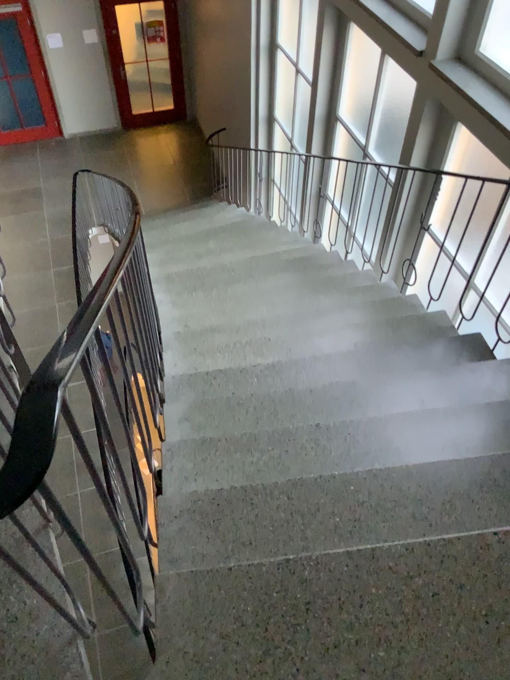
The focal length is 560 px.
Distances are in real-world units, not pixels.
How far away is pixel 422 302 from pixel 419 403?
143cm

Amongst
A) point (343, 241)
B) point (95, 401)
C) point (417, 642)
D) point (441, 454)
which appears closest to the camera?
point (95, 401)

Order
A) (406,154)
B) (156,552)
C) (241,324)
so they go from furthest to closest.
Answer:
1. (406,154)
2. (241,324)
3. (156,552)

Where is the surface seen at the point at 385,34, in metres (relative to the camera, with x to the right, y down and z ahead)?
(0.86, -1.95, 3.67)

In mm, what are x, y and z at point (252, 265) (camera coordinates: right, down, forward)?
(-13, -570, 4758)

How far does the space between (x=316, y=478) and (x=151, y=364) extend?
71 cm

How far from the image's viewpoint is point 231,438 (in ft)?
7.02

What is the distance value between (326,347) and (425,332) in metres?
0.56

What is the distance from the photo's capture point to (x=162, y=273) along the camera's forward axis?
4.69 meters

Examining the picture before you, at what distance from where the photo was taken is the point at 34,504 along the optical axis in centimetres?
104

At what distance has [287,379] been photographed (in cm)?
260

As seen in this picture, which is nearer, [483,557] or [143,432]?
[483,557]

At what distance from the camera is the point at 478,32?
10.3 ft

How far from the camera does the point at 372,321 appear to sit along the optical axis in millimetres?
3252

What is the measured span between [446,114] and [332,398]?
2.16m

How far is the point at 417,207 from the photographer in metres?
3.89

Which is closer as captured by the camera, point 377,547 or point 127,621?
point 127,621

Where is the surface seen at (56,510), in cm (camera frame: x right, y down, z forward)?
(-26, 23, 74)

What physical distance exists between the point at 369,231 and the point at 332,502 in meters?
3.07

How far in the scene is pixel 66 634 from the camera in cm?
132

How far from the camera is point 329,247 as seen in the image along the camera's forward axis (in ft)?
16.4

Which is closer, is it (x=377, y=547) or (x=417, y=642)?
(x=417, y=642)

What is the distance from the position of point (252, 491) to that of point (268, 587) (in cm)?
41
